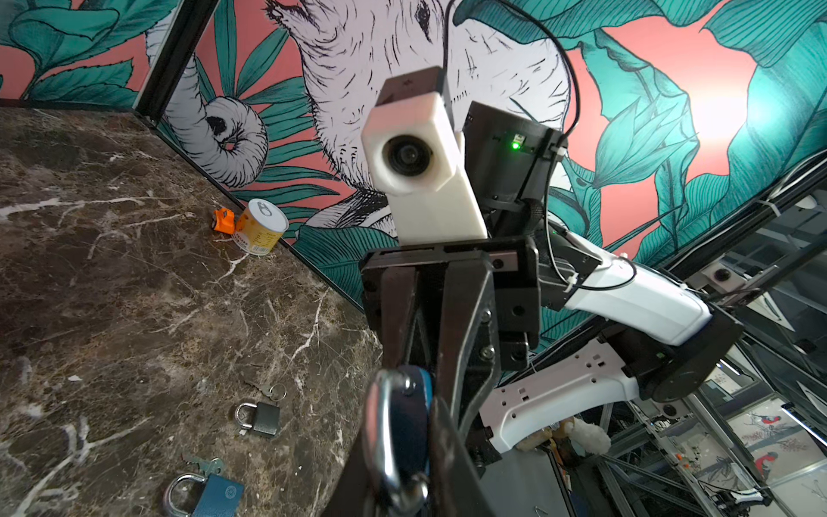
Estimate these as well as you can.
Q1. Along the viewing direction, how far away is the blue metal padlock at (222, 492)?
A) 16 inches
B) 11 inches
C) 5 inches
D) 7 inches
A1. B

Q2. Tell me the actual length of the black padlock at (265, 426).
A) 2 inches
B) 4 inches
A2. A

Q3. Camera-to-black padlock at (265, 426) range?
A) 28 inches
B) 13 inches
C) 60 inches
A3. B

